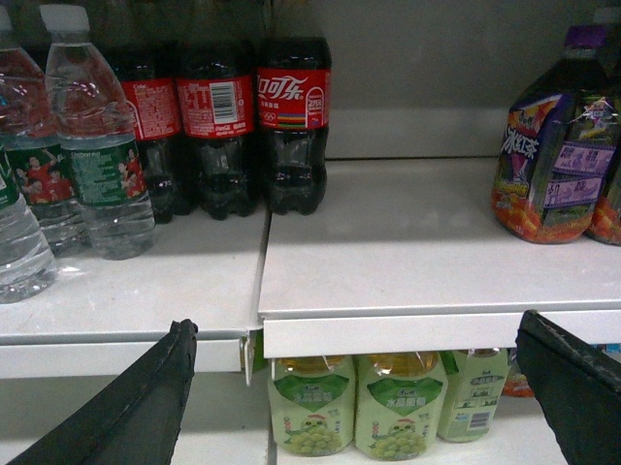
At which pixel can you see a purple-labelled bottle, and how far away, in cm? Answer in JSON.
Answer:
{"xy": [558, 145], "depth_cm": 33.9}

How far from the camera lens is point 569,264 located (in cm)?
35.0

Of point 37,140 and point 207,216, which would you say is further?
point 207,216

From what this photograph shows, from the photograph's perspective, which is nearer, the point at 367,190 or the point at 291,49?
the point at 291,49

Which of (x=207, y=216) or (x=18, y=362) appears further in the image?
(x=207, y=216)

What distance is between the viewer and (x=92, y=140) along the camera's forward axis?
32.4cm

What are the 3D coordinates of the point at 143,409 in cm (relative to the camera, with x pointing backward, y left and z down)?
(-7.3, 3.3, 3.2)

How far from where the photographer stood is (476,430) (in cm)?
44.0

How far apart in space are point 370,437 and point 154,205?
13.64 inches

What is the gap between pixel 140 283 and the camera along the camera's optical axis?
36.0cm

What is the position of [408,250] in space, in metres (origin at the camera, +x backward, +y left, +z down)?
(-0.382, -0.090, 0.011)

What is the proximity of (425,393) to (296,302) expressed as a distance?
0.572 feet

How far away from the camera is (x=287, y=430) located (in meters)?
0.43

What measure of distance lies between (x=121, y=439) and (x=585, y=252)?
1.373 ft

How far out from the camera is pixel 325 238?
1.332 ft

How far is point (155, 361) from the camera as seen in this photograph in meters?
0.08

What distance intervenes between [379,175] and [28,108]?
0.40m

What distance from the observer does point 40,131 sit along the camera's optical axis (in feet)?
1.10
